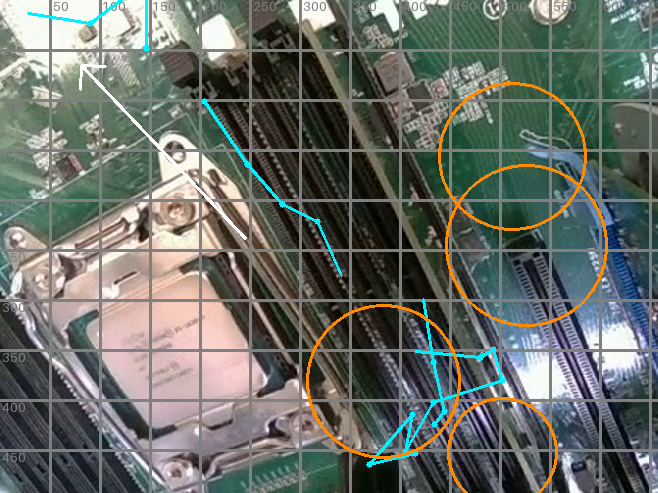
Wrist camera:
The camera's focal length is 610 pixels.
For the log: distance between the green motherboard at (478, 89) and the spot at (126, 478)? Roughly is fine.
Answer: 159 mm
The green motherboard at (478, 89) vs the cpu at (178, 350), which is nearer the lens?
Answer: The green motherboard
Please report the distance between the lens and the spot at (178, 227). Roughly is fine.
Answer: 160 mm
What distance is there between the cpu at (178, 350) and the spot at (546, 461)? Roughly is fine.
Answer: 108 mm
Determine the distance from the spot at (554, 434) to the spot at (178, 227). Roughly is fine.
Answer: 117 mm
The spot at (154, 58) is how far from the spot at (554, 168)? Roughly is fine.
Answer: 100 mm
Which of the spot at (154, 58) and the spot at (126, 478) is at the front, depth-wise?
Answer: The spot at (154, 58)
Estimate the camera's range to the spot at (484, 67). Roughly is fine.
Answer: 141 mm
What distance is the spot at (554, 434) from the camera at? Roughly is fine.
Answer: 166 mm
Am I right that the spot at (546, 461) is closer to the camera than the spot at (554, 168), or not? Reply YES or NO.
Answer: NO
